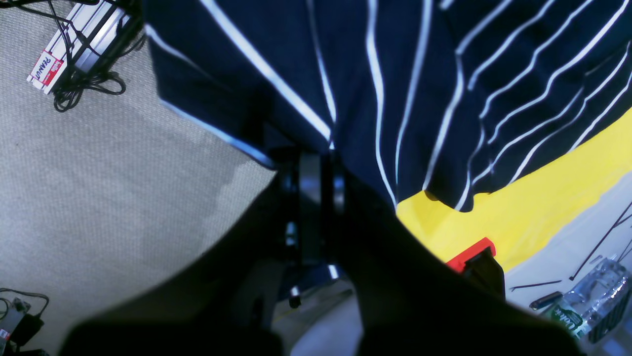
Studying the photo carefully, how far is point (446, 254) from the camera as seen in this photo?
0.849 ft

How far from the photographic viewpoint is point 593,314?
41.3 centimetres

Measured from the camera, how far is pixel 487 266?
0.264 meters

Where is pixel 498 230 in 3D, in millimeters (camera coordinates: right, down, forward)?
(175, 51, 261)

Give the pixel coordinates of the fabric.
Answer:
(395,73)

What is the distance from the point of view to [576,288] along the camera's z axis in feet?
1.363

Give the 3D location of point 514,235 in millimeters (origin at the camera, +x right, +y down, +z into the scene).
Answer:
(201, 58, 274)

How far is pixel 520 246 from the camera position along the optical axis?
0.289 metres

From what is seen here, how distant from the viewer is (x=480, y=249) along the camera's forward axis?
266mm

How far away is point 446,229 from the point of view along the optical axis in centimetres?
23.8

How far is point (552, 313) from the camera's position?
1.391 ft
